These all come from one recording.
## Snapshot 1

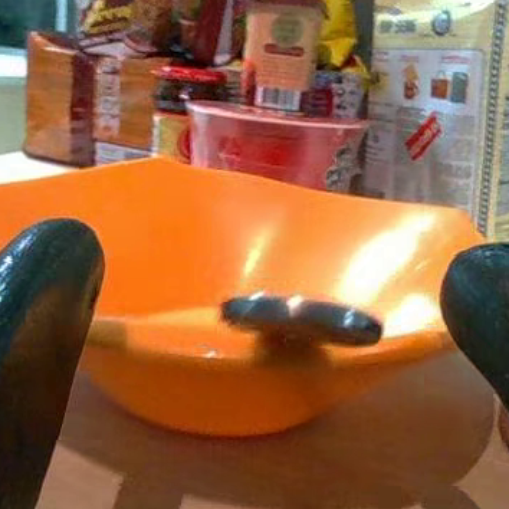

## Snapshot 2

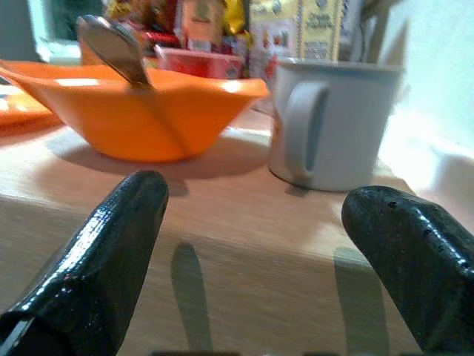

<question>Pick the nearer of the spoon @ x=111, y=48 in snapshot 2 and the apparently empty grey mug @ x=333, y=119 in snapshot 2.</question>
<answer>spoon</answer>
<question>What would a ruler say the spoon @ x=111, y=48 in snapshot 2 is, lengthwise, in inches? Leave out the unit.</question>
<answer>1.3</answer>
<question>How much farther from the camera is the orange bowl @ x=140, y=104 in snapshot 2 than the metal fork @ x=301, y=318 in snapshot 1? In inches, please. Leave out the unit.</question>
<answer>2.5</answer>
